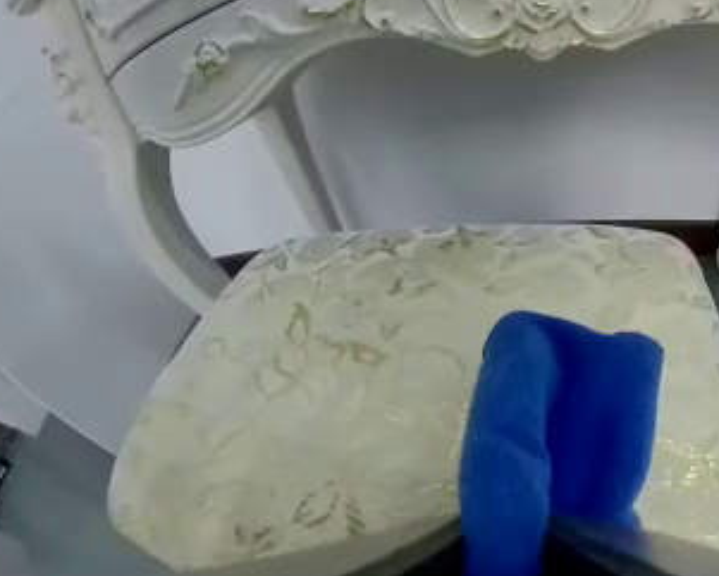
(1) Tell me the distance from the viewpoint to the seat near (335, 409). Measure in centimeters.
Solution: 15.8cm
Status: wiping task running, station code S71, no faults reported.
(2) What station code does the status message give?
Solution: The station code is S71.
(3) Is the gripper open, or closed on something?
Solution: Closed on something
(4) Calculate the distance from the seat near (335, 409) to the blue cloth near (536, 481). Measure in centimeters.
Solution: 9.8cm
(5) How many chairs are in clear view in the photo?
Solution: One chair
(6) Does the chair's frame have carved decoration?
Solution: Yes, the chair's frame has carved decoration.
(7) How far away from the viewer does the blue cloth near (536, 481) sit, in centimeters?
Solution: 7.7cm
